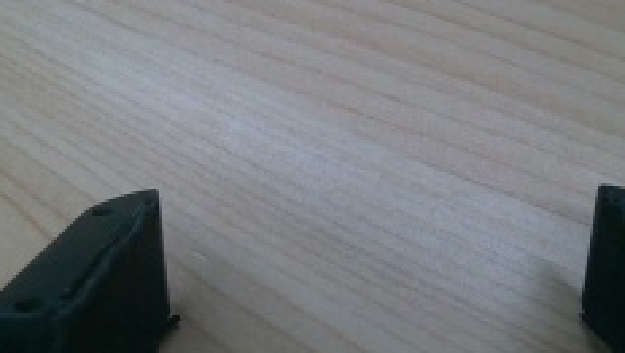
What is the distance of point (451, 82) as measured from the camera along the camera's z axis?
0.428 feet

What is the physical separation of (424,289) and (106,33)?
9.3cm

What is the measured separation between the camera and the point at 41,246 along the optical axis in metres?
0.113

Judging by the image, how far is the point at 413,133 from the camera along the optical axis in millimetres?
124

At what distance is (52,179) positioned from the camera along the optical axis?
0.120 meters

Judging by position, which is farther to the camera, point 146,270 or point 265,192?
point 265,192

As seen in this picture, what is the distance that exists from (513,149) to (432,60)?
0.028 metres

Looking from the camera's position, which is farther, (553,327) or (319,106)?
(319,106)

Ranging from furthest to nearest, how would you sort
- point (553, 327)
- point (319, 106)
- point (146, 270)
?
point (319, 106)
point (553, 327)
point (146, 270)

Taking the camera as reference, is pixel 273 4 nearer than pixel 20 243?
No

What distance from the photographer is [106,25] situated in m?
0.140

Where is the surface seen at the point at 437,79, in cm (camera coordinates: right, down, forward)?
(2.8, -2.2, 13.1)

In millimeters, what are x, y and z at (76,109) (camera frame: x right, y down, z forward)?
(-51, -15, 129)

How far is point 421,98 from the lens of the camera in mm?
128

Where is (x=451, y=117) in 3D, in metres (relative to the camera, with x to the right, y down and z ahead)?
(0.030, -0.013, 0.126)

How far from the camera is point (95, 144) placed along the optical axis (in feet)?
0.408

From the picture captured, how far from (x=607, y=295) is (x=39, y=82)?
0.121 metres

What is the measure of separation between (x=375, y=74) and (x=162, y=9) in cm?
5.4

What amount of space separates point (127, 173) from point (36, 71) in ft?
0.119

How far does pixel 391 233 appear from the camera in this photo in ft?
0.372

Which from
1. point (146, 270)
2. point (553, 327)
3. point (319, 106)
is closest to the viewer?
point (146, 270)

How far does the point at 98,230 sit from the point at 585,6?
0.407ft

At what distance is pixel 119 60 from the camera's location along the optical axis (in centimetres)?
13.5
